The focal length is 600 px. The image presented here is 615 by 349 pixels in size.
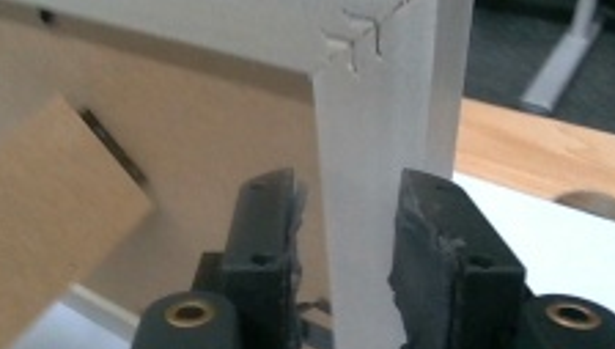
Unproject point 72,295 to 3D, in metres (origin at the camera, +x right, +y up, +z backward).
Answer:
(-0.114, -0.059, -0.282)

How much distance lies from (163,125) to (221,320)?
0.337 ft

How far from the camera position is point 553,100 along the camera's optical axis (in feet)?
4.505

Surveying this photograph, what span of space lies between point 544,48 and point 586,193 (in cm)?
135.4

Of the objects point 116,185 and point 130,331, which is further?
point 130,331

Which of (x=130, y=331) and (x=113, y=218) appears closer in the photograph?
(x=113, y=218)

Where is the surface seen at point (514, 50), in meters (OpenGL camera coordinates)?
(0.539, 0.321, -1.584)

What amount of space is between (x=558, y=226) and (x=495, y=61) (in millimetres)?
1331

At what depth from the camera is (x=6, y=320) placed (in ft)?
0.561

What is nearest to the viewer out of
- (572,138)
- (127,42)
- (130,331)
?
(127,42)

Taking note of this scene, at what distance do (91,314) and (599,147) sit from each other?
1.046ft

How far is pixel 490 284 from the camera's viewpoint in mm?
76

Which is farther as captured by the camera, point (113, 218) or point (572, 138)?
point (572, 138)

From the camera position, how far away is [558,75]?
1.433 meters

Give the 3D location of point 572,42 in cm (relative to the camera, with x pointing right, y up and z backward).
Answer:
(66.4, 33.0, -153.0)

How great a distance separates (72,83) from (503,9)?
1.753m

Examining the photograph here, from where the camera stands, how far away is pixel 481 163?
38.1 centimetres

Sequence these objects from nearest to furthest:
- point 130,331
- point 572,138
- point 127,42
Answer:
point 127,42 → point 130,331 → point 572,138

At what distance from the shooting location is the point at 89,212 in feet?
0.591

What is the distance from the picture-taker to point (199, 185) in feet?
0.562

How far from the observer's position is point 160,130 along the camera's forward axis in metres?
0.165

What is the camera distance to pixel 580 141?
0.391 meters
